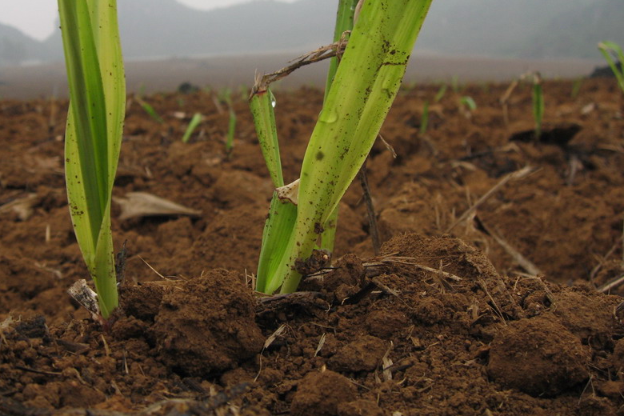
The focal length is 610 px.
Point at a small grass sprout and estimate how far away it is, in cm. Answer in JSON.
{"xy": [90, 66], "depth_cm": 22.5}
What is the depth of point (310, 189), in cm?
24.3
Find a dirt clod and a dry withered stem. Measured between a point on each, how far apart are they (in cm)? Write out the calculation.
Dirt clod: pixel (208, 325), depth ≈ 23.2 cm
Dry withered stem: pixel (300, 63), depth ≈ 25.1 cm
Offset across the image ≈ 10.7 cm
Depth offset = 25.1 - 23.2 = 1.9 cm
Total distance = √(offset across the image² + depth offset²) = √(10.7² + 1.9²) = 10.9 cm
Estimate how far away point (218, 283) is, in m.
0.25
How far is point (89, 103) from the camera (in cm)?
23.0
